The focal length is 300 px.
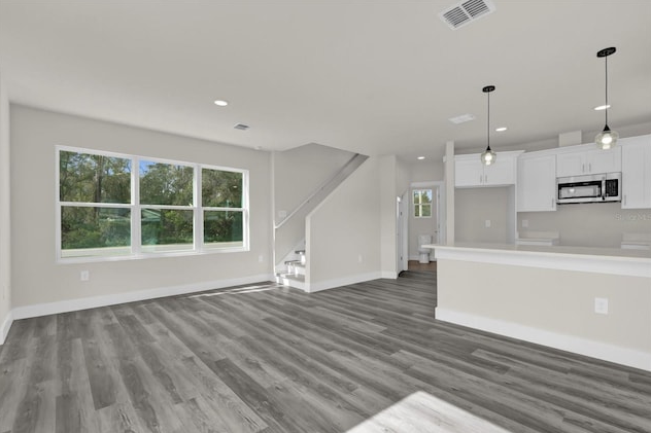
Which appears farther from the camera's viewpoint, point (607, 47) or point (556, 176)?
point (556, 176)

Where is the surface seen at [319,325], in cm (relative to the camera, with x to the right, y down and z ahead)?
(-7, 134, 370)

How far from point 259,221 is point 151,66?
3.76 m

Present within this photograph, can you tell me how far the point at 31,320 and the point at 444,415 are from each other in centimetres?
494

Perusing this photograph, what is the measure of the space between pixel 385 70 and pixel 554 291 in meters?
2.80

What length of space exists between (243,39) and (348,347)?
9.72ft

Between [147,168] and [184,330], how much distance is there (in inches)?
115

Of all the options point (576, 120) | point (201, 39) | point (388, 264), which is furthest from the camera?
point (388, 264)

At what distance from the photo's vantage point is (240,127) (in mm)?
4701

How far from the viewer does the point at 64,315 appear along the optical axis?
4072 millimetres

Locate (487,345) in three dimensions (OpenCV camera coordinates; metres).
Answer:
(1.67, 1.33, 3.11)

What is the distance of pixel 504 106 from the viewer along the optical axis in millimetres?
3860

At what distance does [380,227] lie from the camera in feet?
22.5

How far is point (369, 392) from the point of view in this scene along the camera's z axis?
224 cm

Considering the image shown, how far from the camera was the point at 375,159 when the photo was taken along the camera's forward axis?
6.76 metres

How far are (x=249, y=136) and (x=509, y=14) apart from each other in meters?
4.03

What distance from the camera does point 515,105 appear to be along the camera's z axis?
382cm

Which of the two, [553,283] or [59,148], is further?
[59,148]

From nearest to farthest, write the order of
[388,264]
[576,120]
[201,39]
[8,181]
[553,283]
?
[201,39], [553,283], [8,181], [576,120], [388,264]

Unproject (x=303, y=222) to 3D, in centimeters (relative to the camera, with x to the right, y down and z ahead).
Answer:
(-50, 14, 686)

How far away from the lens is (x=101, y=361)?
275cm

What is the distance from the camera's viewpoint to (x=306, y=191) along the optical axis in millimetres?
6839
